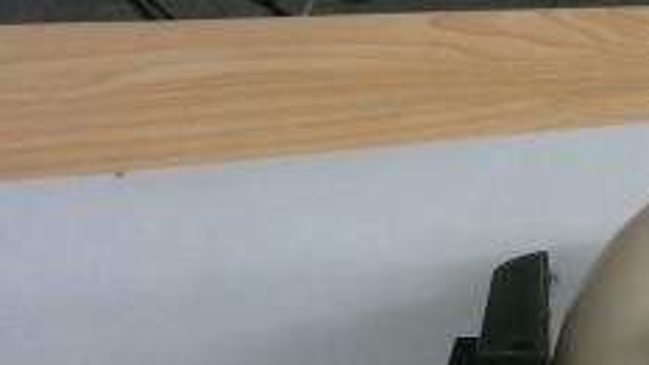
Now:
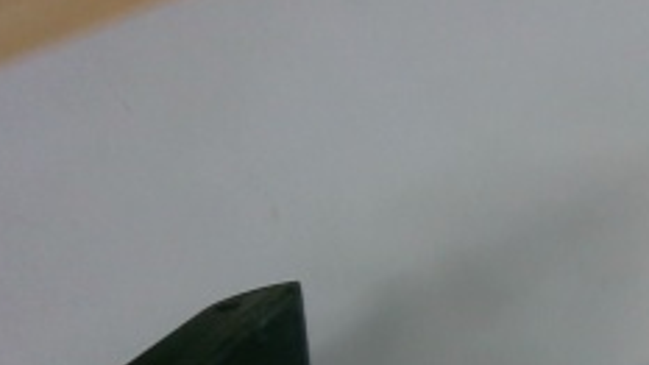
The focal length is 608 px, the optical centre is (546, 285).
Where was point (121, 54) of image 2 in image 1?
out of view
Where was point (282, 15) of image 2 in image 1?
[127, 248]
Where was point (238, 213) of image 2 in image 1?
out of view
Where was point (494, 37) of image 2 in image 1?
out of view
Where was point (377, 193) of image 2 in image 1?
out of view
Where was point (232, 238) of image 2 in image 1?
out of view
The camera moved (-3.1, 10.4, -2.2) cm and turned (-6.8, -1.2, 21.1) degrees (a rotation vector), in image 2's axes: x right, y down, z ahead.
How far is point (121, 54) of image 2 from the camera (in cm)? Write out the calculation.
In image 1: out of view, so can't triangulate
Estimated depth ≈ 19.6 cm
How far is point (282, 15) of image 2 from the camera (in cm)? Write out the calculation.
In image 1: (127, 248)
Lens distortion: small
Corrected for the turn = (127, 248) rotated by (6.8, 1.2, -21.1) degrees = (147, 327)
Disparity in y = 327 − 15 = 312 px
Pixels from centre = 327 − 285 = 42 px
Depth = (focal length × move down − pixels from centre × move ahead) / disparity = (608 × 10.4 − 42 × (-2.2)) / 312 = (6323.2 − (-92.4)) / 312 = 6415.6 / 312 = 20.6 cm
